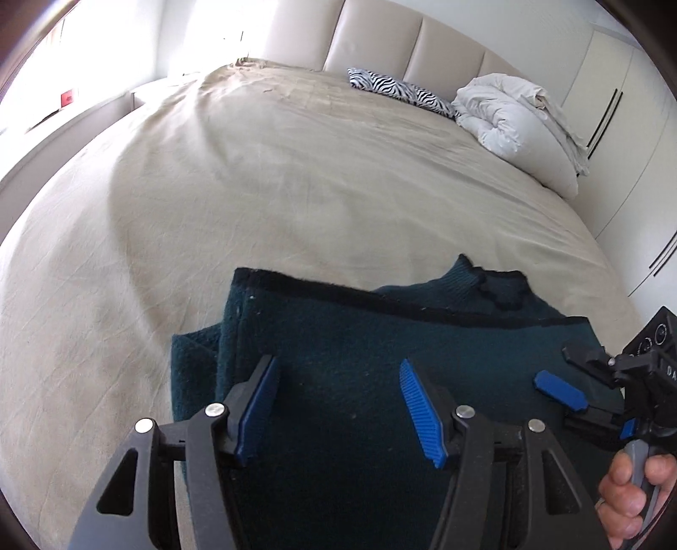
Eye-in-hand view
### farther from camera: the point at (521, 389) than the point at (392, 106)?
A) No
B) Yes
A) No

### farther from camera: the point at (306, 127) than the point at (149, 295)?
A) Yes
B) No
A) Yes

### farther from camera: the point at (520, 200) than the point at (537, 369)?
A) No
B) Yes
B) Yes

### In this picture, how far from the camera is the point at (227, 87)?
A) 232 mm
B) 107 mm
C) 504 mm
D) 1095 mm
C) 504 mm

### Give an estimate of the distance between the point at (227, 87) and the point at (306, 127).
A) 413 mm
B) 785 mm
A) 413 mm

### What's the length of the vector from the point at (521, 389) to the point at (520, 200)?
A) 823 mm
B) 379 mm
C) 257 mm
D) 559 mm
D) 559 mm

